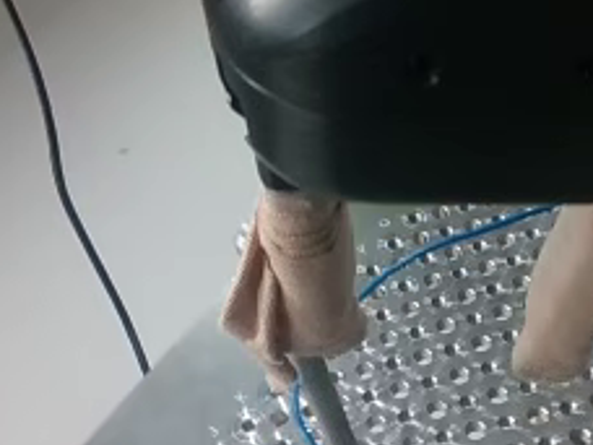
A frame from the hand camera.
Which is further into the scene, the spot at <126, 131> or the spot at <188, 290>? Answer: The spot at <126, 131>.
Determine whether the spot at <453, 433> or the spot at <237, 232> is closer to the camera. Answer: The spot at <453, 433>.
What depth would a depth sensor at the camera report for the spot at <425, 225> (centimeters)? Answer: 41.4 cm.
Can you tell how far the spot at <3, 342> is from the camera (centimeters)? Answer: 44.0 cm.
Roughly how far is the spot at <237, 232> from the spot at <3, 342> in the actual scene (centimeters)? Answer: 13.5 cm.
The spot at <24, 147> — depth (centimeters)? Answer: 54.7 cm.
